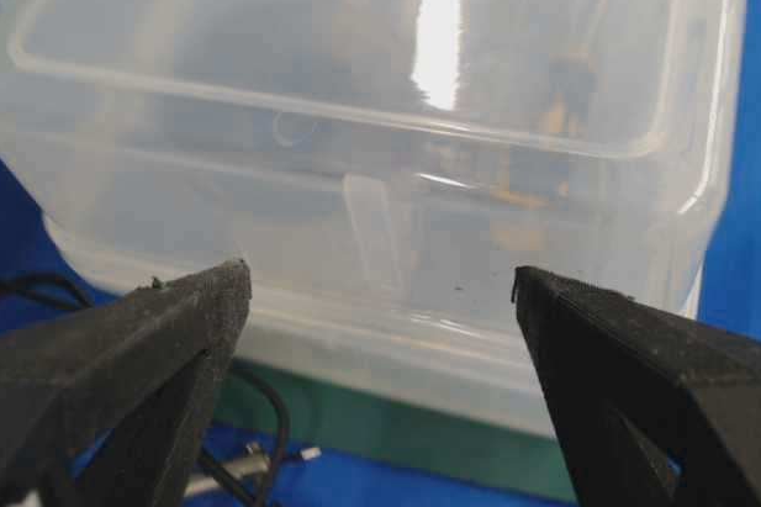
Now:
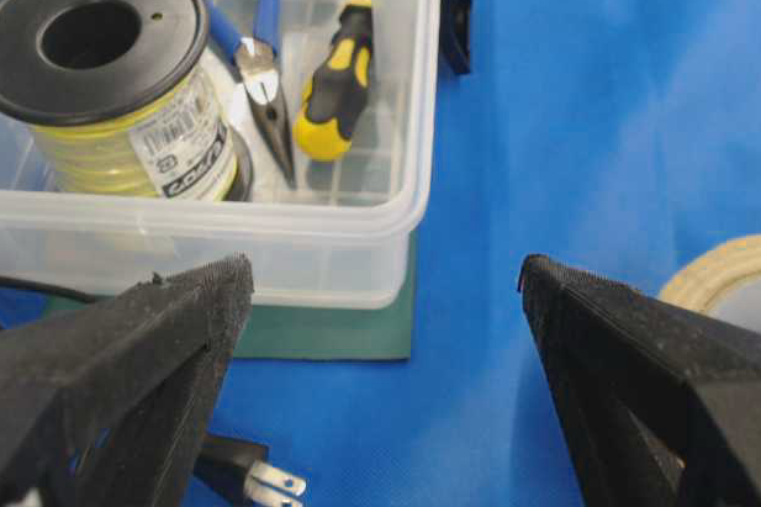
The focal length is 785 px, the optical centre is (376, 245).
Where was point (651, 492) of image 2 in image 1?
on the gripper
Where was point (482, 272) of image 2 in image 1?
hidden
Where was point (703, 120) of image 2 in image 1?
out of view
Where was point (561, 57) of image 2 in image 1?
out of view
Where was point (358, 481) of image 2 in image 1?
out of view
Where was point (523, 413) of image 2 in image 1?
out of view
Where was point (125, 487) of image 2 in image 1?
on the gripper
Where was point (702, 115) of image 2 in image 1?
out of view
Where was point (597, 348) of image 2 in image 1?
on the gripper
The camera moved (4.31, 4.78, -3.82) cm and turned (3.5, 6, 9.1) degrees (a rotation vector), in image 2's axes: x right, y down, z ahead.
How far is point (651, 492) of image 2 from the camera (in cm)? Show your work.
Match in image 1: it moves with the camera, so can't triangulate
Estimated depth ≈ 12.2 cm
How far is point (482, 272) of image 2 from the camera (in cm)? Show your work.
Match in image 1: hidden, so can't triangulate
Estimated depth ≈ 31.6 cm
